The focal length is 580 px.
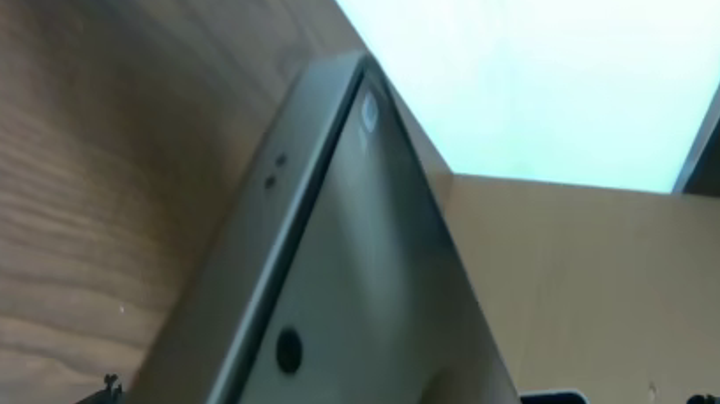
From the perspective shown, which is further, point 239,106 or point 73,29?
point 239,106

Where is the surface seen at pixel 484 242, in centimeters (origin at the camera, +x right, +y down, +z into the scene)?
(20.4, 6.6, 92.0)

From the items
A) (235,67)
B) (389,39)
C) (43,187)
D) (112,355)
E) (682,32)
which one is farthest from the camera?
(389,39)

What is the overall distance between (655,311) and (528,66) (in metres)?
0.436

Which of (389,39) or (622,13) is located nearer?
(622,13)

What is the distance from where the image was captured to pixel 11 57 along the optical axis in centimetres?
28.6

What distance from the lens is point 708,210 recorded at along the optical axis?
0.786m

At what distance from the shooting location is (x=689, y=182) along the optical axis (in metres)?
0.818

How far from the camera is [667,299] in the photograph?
77.5cm

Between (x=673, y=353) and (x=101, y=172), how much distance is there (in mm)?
750

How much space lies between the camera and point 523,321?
0.854 meters

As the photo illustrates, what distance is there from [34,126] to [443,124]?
56.9 cm

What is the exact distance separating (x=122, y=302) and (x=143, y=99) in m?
0.123

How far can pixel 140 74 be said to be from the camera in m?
0.355

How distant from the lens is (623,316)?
0.794 meters

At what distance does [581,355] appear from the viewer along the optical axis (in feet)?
2.636

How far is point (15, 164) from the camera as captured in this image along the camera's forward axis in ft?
0.963

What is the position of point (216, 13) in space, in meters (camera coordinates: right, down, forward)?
(-0.096, -0.128, 0.407)

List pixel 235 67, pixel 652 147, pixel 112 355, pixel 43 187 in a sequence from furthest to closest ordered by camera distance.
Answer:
pixel 652 147 > pixel 235 67 > pixel 112 355 > pixel 43 187

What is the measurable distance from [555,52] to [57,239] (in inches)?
17.52

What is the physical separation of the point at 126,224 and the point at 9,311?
0.079m

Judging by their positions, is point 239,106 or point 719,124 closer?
point 239,106

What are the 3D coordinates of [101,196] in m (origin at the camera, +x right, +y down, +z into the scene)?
(-0.144, -0.003, 0.340)
